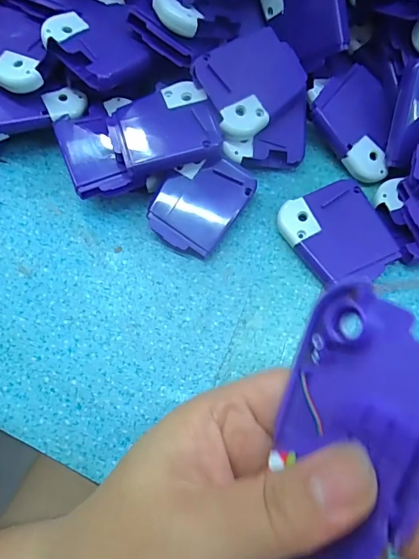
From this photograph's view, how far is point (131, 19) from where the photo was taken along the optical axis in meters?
0.230

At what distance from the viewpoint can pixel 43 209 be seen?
10.31 inches

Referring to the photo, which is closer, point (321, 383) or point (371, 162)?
point (321, 383)

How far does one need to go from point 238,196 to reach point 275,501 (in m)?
0.172

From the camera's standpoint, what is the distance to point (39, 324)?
24.1cm

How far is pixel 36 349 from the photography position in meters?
0.236

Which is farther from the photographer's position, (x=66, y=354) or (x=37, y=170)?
(x=37, y=170)

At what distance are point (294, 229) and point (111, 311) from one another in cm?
11.7

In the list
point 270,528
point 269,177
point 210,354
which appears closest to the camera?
point 270,528

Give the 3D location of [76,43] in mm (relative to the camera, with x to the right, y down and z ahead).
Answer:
(-74, -131, 228)

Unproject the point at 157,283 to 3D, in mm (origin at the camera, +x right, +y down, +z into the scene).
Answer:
(-31, 2, 244)

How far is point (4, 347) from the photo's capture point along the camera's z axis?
0.237m

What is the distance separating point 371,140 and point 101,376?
211mm

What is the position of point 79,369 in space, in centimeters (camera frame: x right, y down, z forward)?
(-7.4, 5.1, 23.2)

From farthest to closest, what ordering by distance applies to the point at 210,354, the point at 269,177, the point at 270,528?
the point at 269,177 > the point at 210,354 > the point at 270,528

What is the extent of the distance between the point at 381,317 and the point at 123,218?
0.176m

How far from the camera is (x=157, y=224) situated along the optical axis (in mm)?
240

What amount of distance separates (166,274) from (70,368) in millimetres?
76

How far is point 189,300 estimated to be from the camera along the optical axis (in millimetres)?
240

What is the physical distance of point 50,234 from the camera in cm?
25.6

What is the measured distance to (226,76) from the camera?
0.233 m

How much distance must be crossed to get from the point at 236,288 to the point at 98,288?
82 mm

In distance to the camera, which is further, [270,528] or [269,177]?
[269,177]
